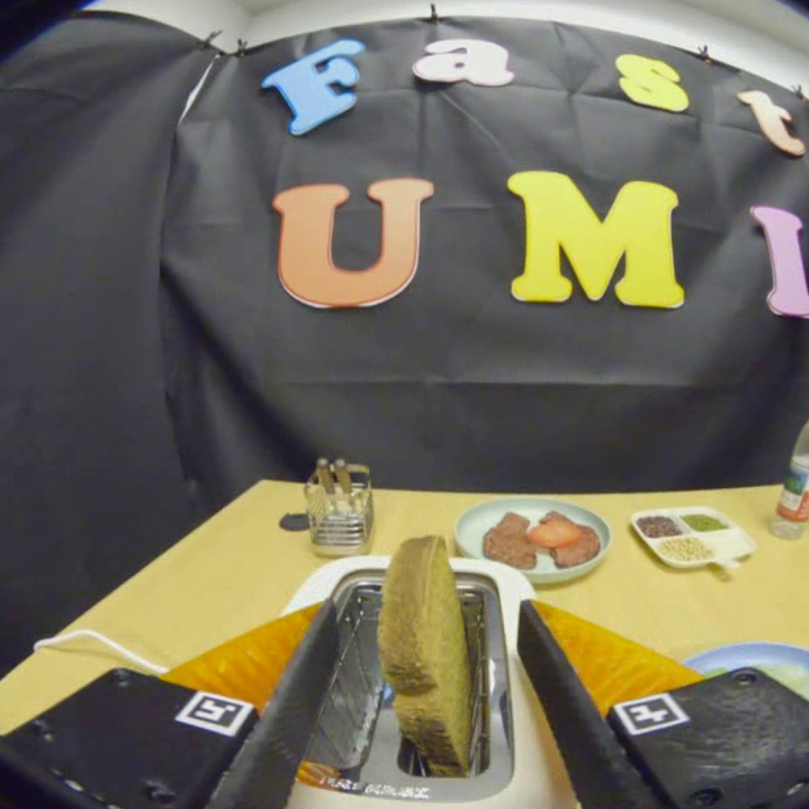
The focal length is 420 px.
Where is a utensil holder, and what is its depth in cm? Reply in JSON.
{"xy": [339, 508], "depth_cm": 48.6}
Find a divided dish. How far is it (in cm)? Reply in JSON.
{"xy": [691, 536], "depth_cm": 47.8}
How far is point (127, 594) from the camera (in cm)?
32.8
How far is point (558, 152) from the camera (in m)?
0.636
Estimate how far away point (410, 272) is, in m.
0.707
